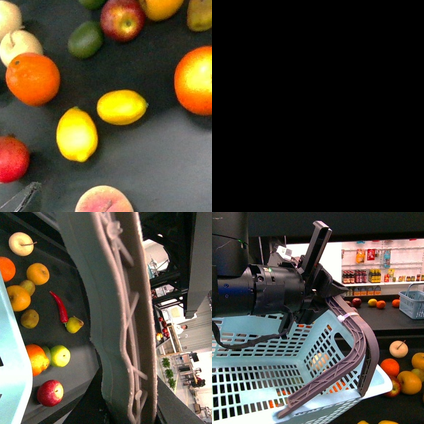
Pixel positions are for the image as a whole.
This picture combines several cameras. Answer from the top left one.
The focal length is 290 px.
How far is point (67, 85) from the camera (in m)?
0.534
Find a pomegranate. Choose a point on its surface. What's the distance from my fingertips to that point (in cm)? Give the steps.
Where the fingertips would meet: pixel (157, 195), depth ≈ 10.0 cm
Pomegranate: pixel (4, 160), depth ≈ 45.4 cm
Ahead = object depth - fingertip depth = 45.4 - 10.0 = 35.4 cm
Right of the fingertips ≈ -21.4 cm
Down from the fingertips ≈ 2.4 cm
Straight-line distance = sqrt(ahead^2 + right^2 + down^2) = sqrt(35.4^2 + (-21.4)^2 + 2.4^2) = 41.4 cm
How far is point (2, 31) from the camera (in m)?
0.586
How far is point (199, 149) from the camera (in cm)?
40.4
